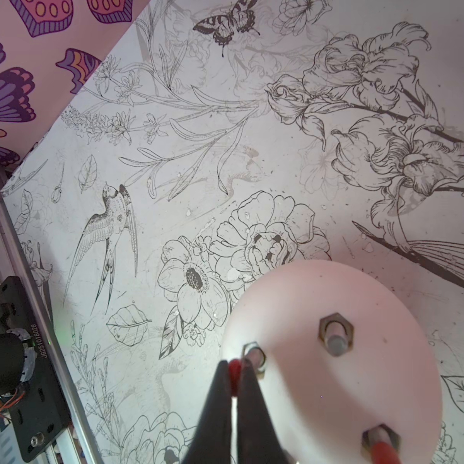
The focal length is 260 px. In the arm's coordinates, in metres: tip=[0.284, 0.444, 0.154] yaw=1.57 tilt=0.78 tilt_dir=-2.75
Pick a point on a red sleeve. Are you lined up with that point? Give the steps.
Red sleeve: pixel (234, 368)
Going straight down, the gripper lands at: (255, 360)
Offset right in the picture: about 0.001 m
Offset up in the picture: about 0.003 m
Picture right, in the arm's axes = (cos(yaw), sin(yaw)) = (cos(1.57), sin(1.57)) = (0.001, 1.000)
Picture up, in the arm's axes = (-sin(yaw), cos(yaw)) = (-1.000, 0.001)
Move = offset right * picture right + offset up * picture up = 0.001 * (0.001, 1.000) + 0.003 * (-1.000, 0.001) = (-0.003, 0.001) m
Target = tip + move = (0.284, 0.444) + (-0.003, 0.001) = (0.281, 0.445) m
Length of the move = sqrt((-0.003)^2 + 0.001^2) = 0.003 m
Lined up (within 0.02 m)? 0.003 < 0.02, so yes
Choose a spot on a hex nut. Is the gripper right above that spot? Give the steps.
Hex nut: pixel (324, 325)
Going straight down, the gripper lands at: (255, 360)
Offset right in the picture: about 0.031 m
Offset up in the picture: about 0.015 m
Picture right, in the arm's axes = (cos(yaw), sin(yaw)) = (cos(1.57), sin(1.57)) = (0.001, 1.000)
Picture up, in the arm's axes = (-sin(yaw), cos(yaw)) = (-1.000, 0.001)
Move = offset right * picture right + offset up * picture up = 0.031 * (0.001, 1.000) + 0.015 * (-1.000, 0.001) = (-0.015, 0.031) m
Target = tip + move = (0.284, 0.444) + (-0.015, 0.031) = (0.269, 0.475) m
Length of the move = sqrt((-0.015)^2 + 0.031^2) = 0.034 m
Lined up (within 0.02 m)? 0.034 >= 0.02, so no
